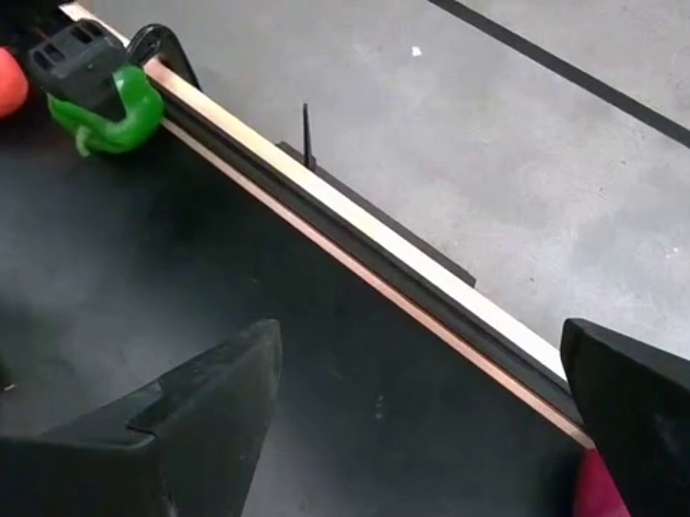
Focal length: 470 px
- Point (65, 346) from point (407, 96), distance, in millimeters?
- ~1441 millimeters
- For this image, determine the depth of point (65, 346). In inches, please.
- ~16 inches
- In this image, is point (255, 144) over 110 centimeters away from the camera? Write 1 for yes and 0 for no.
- 0
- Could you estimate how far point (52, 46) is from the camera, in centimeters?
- ~34 centimeters
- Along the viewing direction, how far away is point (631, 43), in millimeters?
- ~1698 millimeters
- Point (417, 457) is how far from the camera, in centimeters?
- ~35 centimeters
